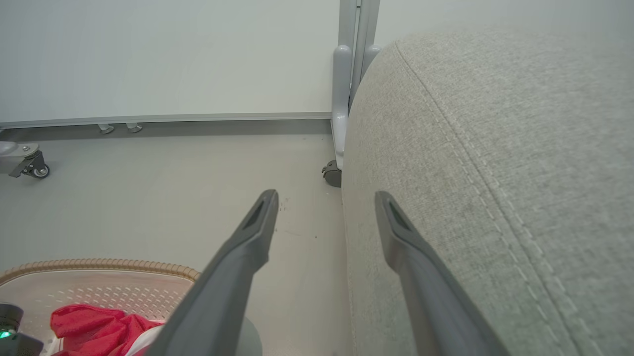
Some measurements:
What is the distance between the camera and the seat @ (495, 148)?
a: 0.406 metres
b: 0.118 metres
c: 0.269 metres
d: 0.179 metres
b: 0.118 metres
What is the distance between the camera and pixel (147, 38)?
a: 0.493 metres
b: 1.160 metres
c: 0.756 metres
a: 0.493 metres
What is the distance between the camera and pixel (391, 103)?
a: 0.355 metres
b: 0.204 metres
b: 0.204 metres
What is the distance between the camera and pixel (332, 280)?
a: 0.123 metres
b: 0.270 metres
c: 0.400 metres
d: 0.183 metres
c: 0.400 metres
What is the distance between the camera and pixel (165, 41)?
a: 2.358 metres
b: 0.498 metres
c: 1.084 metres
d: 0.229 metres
b: 0.498 metres
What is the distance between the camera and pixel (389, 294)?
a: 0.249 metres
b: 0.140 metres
b: 0.140 metres
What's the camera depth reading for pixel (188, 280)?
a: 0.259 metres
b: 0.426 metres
a: 0.259 metres
